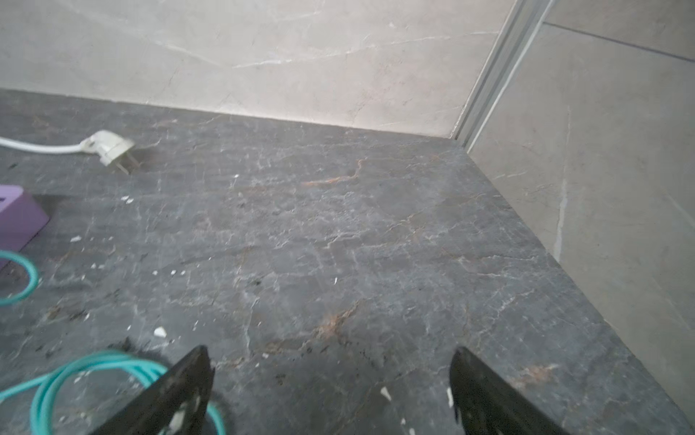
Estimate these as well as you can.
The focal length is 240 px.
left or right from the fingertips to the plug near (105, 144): Left.
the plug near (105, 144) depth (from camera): 25.0 cm.
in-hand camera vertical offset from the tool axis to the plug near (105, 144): Up 3.8 cm.
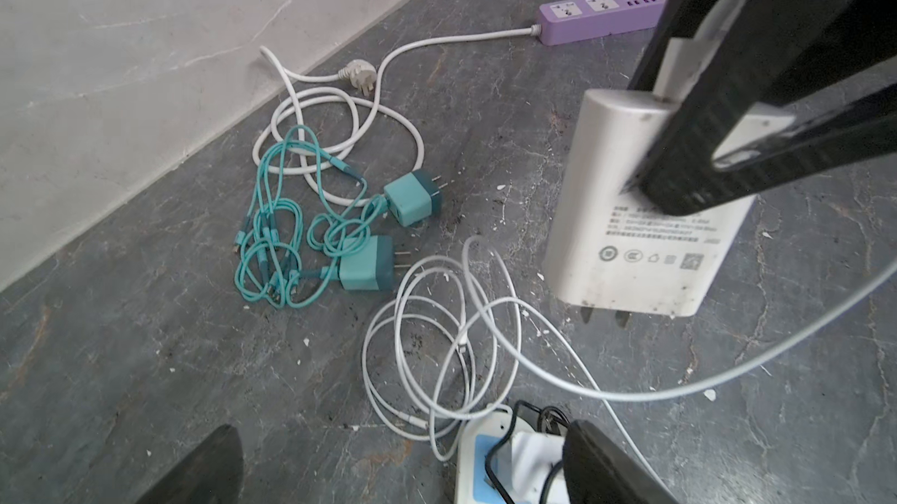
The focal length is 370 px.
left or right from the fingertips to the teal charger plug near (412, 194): Right.
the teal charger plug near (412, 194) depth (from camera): 35.5 cm.
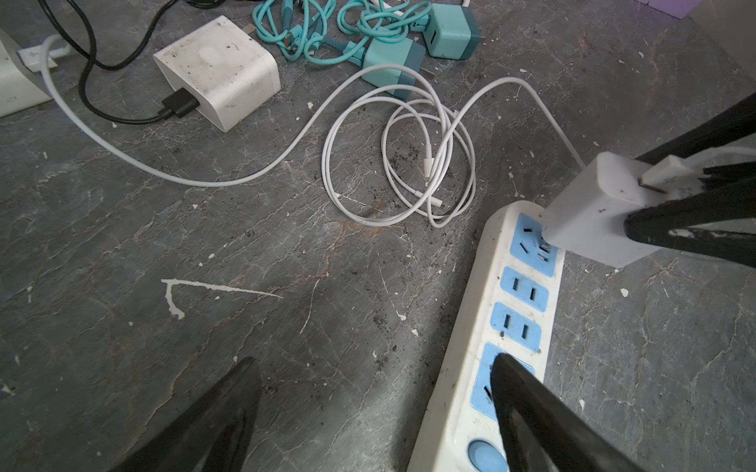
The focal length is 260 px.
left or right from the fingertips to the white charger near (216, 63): Left.
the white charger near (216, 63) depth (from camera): 17.6 cm.
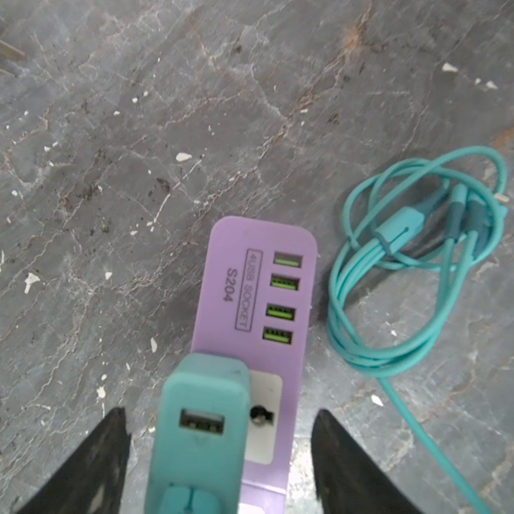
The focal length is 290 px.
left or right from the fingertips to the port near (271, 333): Right.
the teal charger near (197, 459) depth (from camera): 7.4 cm.
